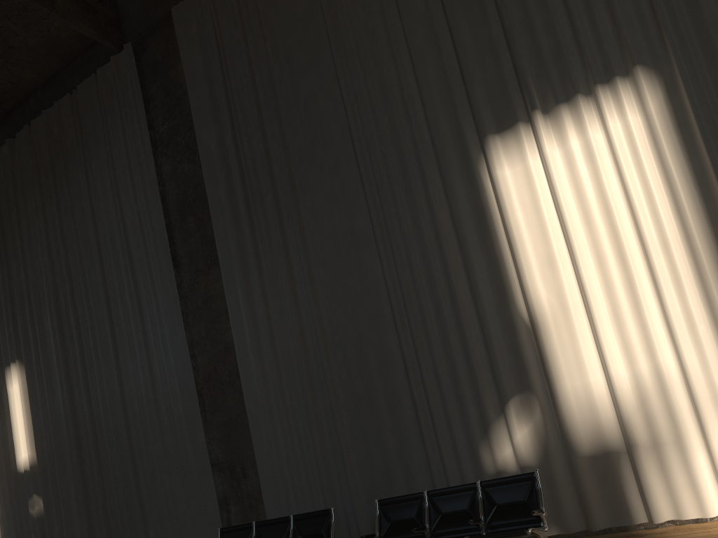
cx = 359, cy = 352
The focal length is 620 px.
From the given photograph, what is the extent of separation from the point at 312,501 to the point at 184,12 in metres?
7.59

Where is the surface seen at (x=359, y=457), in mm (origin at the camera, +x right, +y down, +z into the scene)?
(4, 1307, 7675)

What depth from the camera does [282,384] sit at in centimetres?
829

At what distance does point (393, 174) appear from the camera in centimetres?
749

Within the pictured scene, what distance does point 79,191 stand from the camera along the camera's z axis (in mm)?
10702

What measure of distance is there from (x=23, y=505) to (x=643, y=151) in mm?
11437

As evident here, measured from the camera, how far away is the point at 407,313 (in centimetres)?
741

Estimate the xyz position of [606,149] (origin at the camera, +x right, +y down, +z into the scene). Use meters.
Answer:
(2.53, -2.07, 6.30)

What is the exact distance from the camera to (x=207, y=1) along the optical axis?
9.21 metres

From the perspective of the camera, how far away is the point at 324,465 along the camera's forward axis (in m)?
7.88

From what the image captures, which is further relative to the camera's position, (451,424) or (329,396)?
(329,396)

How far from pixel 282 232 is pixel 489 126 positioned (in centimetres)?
304

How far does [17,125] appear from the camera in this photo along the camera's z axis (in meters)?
12.0

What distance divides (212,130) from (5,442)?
722cm

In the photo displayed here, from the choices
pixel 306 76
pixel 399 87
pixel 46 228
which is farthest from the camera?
pixel 46 228

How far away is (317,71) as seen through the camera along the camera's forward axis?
8.13 metres

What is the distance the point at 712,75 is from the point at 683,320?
7.62ft

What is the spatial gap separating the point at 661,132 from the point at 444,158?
2.27 meters

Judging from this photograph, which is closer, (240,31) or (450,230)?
(450,230)

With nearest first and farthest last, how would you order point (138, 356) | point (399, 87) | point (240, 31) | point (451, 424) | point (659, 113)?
point (659, 113), point (451, 424), point (399, 87), point (240, 31), point (138, 356)

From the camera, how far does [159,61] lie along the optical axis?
393 inches

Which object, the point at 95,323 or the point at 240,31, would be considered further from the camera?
the point at 95,323

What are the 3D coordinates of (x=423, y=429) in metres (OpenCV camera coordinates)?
(0.75, 0.89, 7.16)
